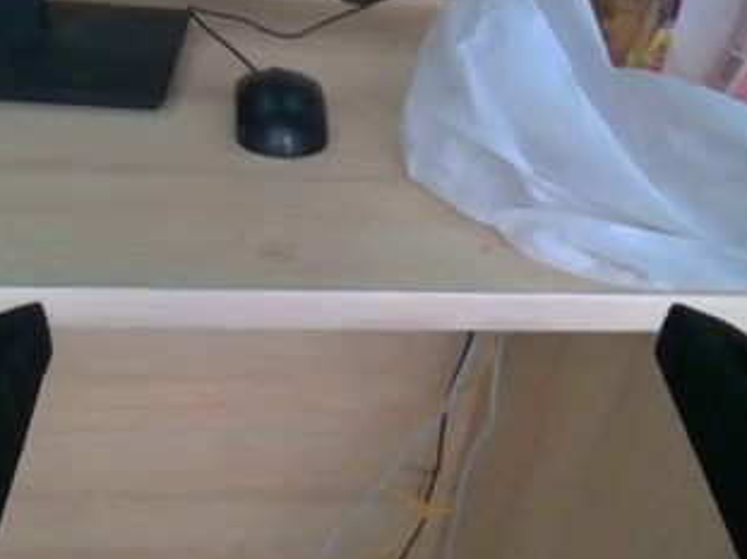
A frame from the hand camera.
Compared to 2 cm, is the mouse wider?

yep

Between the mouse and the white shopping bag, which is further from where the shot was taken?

the mouse

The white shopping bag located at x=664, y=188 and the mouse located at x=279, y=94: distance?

approximately 20.6 cm

